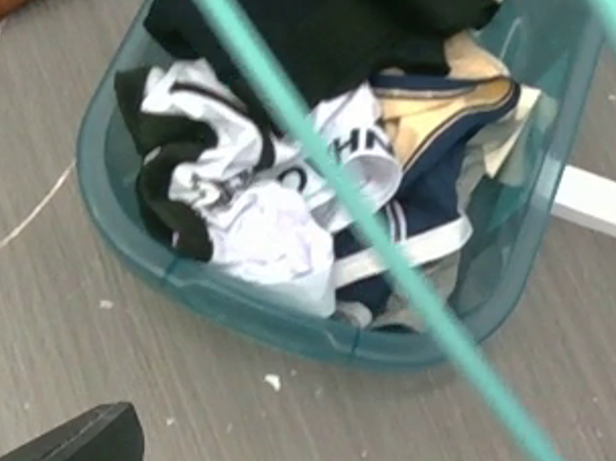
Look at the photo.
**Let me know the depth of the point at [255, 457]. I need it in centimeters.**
49.8cm

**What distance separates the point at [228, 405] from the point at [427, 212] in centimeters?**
16.1cm

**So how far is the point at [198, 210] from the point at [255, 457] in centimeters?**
14.4cm

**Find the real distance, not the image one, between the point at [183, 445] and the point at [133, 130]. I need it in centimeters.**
17.5cm

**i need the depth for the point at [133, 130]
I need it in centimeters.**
48.5cm

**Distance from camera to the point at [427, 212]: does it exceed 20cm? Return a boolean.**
True

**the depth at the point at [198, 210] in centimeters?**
47.6cm

